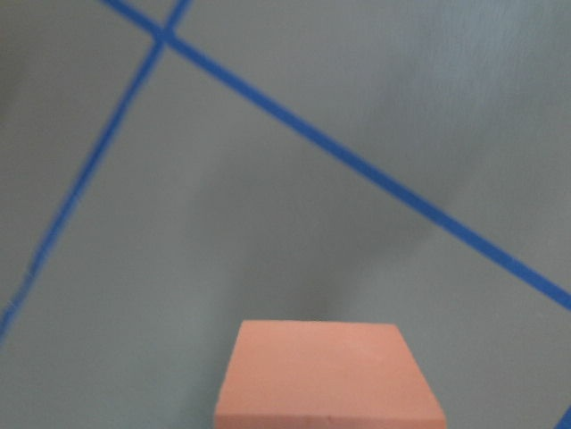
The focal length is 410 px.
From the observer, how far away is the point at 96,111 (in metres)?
0.33

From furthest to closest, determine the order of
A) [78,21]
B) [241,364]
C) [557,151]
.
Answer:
[78,21], [557,151], [241,364]

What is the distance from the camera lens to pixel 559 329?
0.30 metres

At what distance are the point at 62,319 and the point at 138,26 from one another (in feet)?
0.80

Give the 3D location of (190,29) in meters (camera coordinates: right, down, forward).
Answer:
(-0.074, -0.144, 0.322)

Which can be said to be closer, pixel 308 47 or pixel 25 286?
pixel 308 47

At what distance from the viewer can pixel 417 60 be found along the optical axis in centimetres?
30.4

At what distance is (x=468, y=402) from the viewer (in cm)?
31.0

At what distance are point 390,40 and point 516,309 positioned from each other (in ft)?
0.72

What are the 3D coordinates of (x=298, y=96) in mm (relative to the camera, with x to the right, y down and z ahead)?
(10, -89, 316)

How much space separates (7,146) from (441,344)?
1.240 feet

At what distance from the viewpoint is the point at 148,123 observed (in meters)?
0.33

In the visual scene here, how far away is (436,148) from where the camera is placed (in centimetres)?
30.5

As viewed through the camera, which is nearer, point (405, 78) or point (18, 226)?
point (405, 78)

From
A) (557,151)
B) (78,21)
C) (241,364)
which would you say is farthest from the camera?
(78,21)

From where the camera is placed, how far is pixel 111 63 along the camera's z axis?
0.32 m

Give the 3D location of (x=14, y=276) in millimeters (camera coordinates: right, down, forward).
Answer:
(-224, 53, 339)

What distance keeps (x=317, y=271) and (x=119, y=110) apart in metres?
0.20

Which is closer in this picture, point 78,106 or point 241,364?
point 241,364

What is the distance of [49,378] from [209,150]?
9.22 inches

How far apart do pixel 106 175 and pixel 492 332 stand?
32.1 cm

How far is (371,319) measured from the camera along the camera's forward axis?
12.43 inches

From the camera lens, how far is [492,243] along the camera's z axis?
303 millimetres
